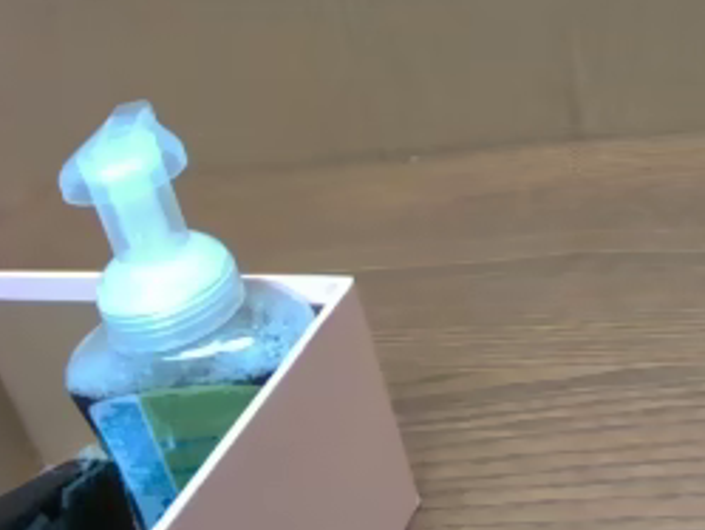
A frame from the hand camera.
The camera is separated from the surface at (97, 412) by 321 mm.
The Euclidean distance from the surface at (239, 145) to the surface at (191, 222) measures 82 mm.
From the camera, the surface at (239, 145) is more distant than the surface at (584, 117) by 107 mm.
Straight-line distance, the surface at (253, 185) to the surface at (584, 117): 245 mm.
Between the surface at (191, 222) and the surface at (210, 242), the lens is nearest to the surface at (210, 242).
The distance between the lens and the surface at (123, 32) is 693 mm.
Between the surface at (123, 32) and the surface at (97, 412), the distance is 437 mm.
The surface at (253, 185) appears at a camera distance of 693 mm.
